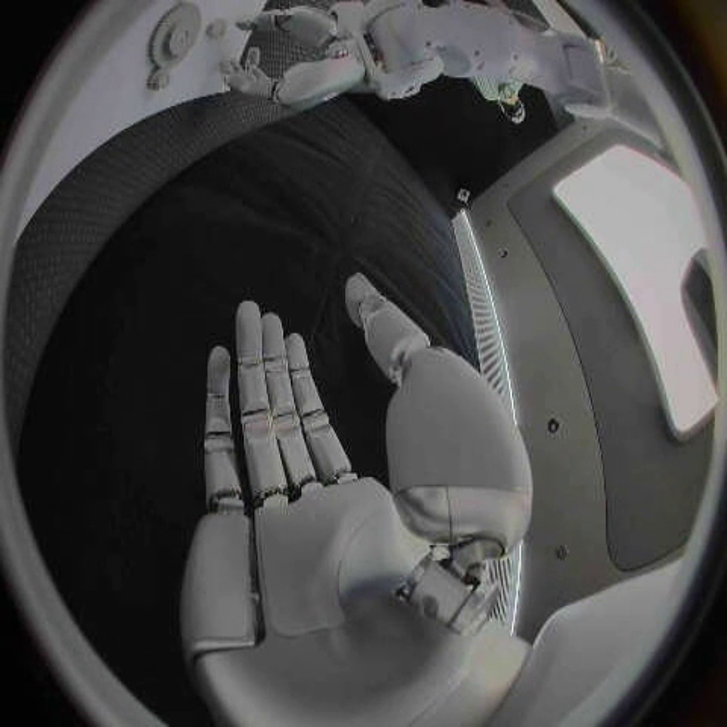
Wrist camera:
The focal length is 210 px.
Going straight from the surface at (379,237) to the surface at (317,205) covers 0.369 m.
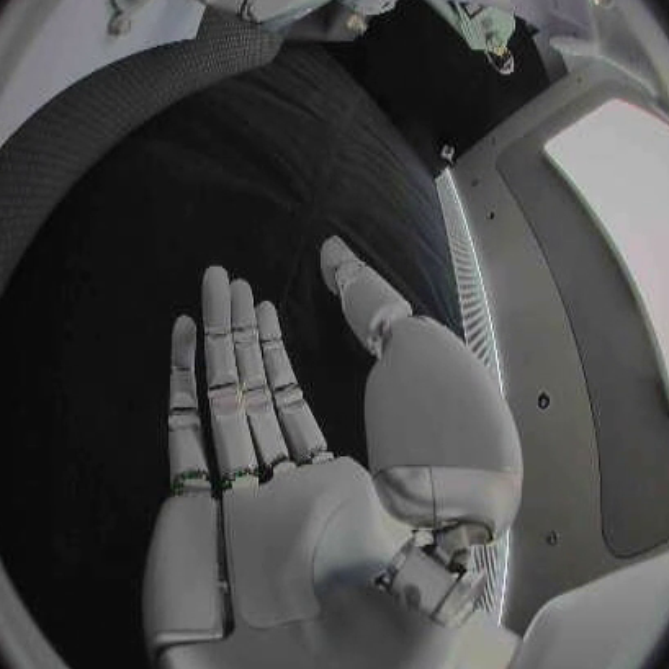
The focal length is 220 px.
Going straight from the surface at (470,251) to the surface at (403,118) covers 1.301 m.
